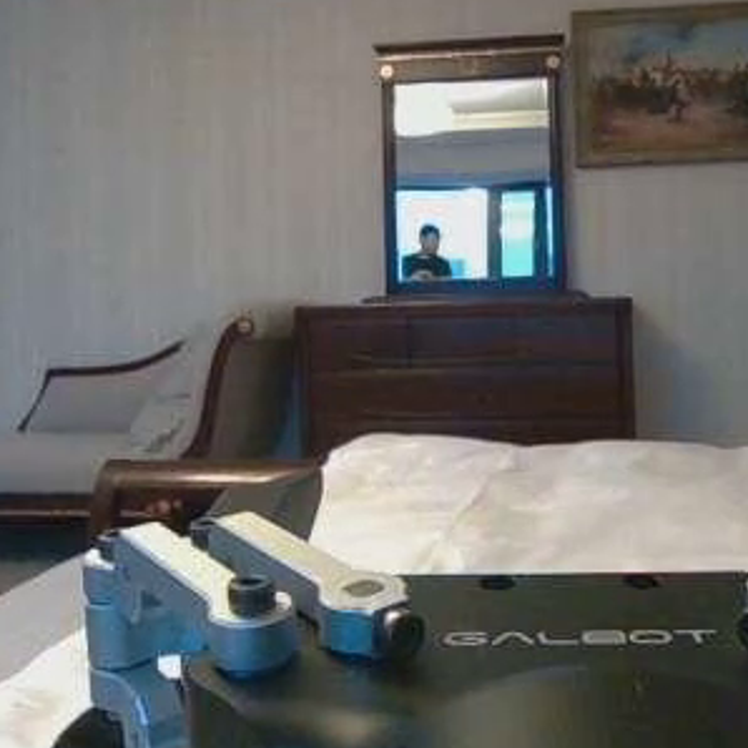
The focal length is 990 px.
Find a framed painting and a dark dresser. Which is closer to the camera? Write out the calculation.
Framed painting: pixel (678, 84), depth ≈ 374.5 cm
Dark dresser: pixel (533, 372), depth ≈ 328.5 cm
Comparison: 328.5 < 374.5
Closer to the camera: dark dresser
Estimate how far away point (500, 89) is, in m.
3.789
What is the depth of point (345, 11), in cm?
389.3
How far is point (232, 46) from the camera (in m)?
3.936
